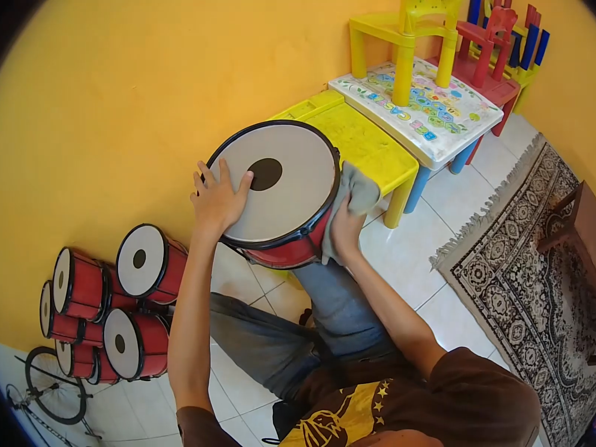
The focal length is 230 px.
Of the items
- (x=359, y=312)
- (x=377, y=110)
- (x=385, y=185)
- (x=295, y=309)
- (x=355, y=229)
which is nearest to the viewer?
(x=355, y=229)

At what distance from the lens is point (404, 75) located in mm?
516

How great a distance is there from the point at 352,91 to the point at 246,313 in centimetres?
79.1

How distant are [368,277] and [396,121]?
1.531 feet

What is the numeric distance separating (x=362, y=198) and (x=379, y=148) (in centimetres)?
28.1

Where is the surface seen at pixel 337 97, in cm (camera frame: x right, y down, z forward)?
(12.8, -43.0, 68.7)

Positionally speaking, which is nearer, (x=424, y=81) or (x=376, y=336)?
(x=376, y=336)

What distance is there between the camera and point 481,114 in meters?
0.54

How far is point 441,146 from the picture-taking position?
51.2cm

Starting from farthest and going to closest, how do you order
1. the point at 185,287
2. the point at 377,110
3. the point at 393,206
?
the point at 393,206, the point at 377,110, the point at 185,287

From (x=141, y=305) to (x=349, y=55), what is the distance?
4.152 feet

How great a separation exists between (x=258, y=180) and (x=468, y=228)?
0.90 meters

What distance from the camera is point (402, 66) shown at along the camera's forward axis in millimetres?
494

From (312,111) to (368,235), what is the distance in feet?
1.70

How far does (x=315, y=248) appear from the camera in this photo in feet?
1.47

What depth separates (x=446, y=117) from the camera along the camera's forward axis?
556mm

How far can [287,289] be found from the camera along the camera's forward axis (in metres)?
0.88

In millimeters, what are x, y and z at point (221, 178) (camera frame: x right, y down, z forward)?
(-139, -81, 395)

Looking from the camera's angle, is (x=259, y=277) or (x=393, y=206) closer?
(x=393, y=206)

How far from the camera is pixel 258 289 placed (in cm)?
89.8

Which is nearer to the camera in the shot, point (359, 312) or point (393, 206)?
point (359, 312)

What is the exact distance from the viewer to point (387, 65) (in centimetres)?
73.5

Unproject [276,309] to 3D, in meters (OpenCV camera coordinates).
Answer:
(-0.087, 0.340, 0.864)
